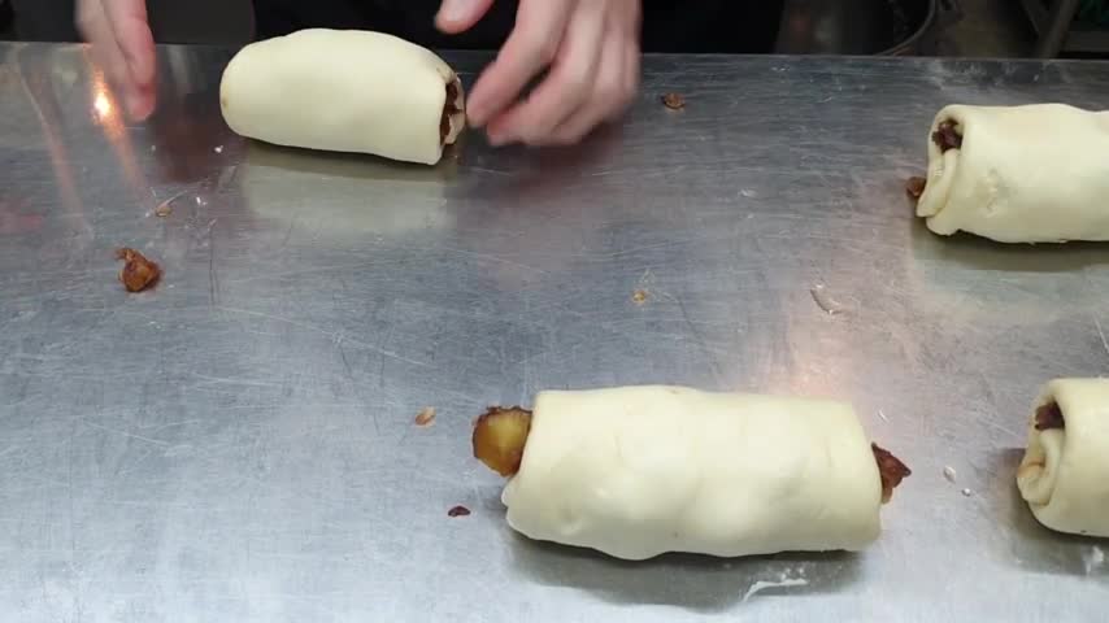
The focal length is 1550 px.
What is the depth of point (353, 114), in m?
0.690
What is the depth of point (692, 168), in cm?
72.0
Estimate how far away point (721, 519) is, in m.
0.549
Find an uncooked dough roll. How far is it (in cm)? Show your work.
Location: (696, 473)
Endpoints: (478, 449), (907, 473)
Span in the image = √((907 − 478)² + (473 − 449)²) = 430 px
Physical span ≈ 15.3 cm
Distance = focal length × physical span ÷ span in the image = 1550 × 15.3 ÷ 430 = 55.2 cm
